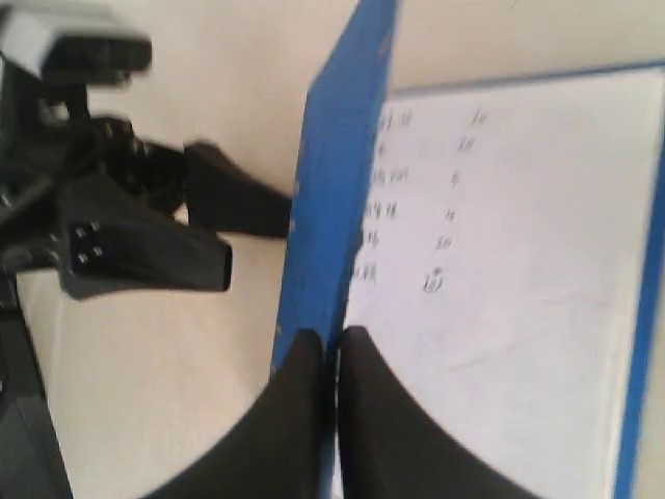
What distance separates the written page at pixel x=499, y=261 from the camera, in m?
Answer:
0.202 m
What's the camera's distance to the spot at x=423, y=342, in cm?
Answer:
22.3 cm
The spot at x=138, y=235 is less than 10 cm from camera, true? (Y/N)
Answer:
N
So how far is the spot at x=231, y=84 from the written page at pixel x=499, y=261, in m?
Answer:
0.234 m
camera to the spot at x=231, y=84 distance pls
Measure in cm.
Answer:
35.7 cm
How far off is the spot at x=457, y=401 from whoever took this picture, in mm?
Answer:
209 mm
